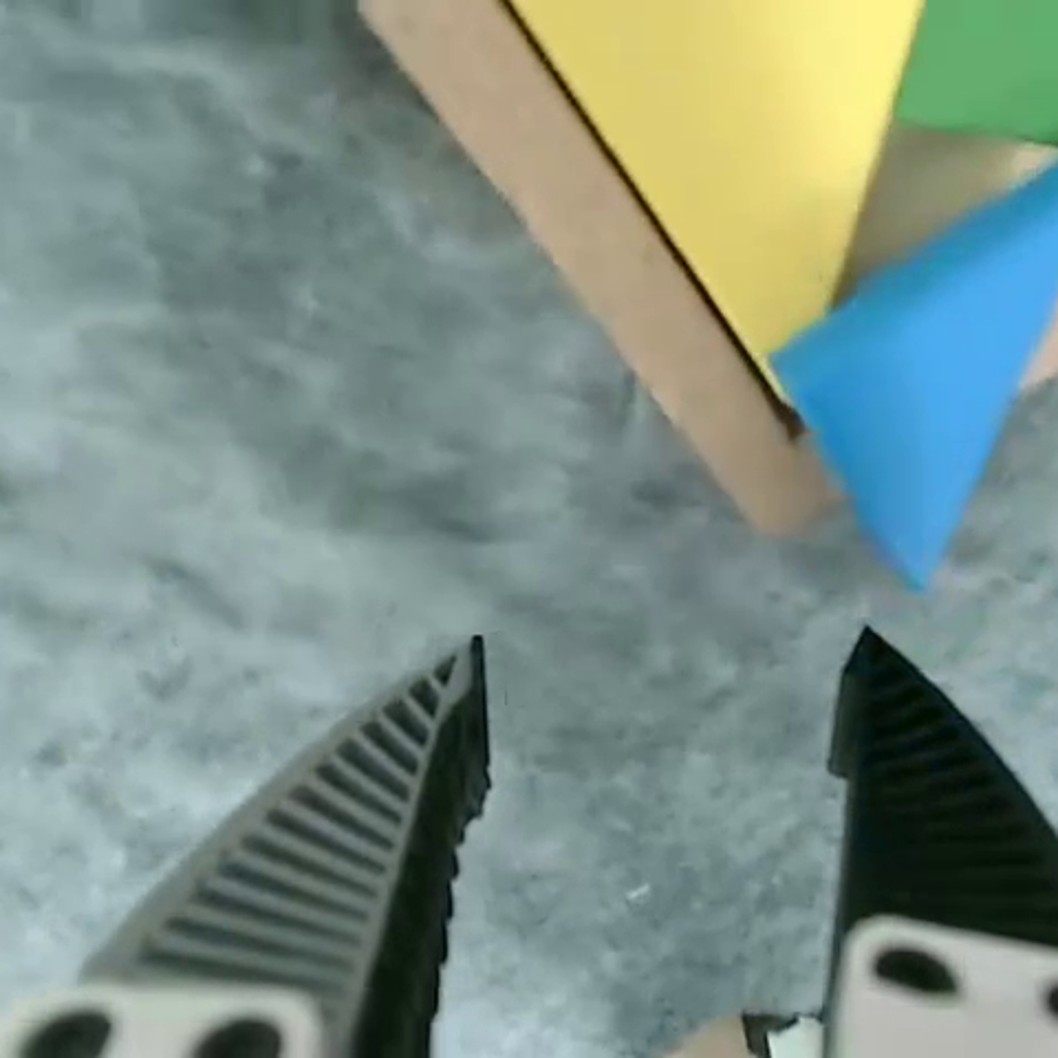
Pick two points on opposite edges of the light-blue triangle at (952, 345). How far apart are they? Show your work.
True span ≈ 1.9 cm
Opposite edges: (850, 298), (1022, 378)
Span in pixels = √((1022 - 850)² + (378 - 298)²) = 190 px
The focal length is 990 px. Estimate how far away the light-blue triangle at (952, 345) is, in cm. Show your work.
Depth = focal length · true span / span in pixels = 990 · 1.9 / 190 = 9.9 cm
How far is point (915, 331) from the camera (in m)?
0.093
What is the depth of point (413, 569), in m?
0.126
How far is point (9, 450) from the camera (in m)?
0.111
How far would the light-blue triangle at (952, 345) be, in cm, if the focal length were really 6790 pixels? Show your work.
Depth = focal length · true span / span in pixels = 6790 · 1.9 / 190 = 67.9 cm
